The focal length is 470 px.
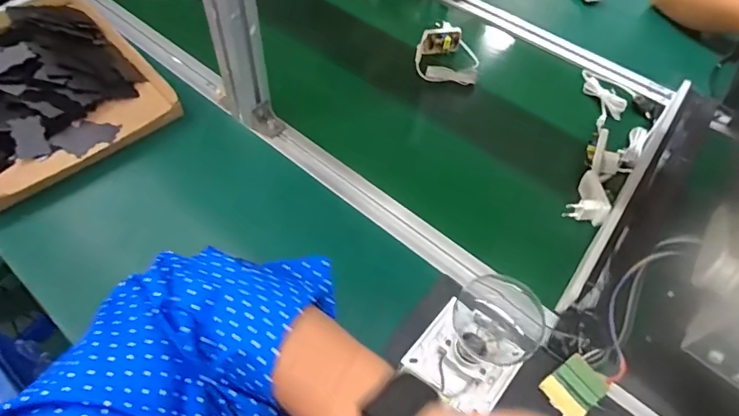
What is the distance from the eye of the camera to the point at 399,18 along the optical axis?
2.972ft

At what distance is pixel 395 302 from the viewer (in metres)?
0.516

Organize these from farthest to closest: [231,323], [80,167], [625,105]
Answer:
[625,105], [80,167], [231,323]

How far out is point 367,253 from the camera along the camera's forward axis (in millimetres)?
527

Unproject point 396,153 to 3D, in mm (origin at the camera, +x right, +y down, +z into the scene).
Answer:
(60, -120, 1031)

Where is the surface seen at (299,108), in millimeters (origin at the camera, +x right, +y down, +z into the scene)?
(-146, -209, 980)

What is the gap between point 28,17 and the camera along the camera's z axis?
0.692 m

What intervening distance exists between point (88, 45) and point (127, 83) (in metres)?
0.106

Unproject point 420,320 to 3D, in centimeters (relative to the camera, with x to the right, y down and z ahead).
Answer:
(5.1, 11.0, 47.5)

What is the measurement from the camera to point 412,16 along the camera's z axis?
0.900 meters

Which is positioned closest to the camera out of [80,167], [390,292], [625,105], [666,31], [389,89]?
[390,292]

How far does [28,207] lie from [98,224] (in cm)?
9.2

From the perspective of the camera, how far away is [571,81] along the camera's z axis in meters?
0.724

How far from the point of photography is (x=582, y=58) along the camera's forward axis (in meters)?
0.735

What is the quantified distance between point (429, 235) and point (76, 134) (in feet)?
1.544

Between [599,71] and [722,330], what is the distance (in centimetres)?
49.4

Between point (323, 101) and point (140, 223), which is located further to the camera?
point (323, 101)

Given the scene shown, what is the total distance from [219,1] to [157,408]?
38.5 cm

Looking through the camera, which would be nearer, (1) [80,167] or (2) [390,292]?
(2) [390,292]

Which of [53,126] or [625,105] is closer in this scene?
[53,126]

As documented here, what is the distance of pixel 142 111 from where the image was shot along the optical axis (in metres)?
0.635

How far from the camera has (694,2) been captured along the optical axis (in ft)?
2.563

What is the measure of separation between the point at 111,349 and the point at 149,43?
564 mm
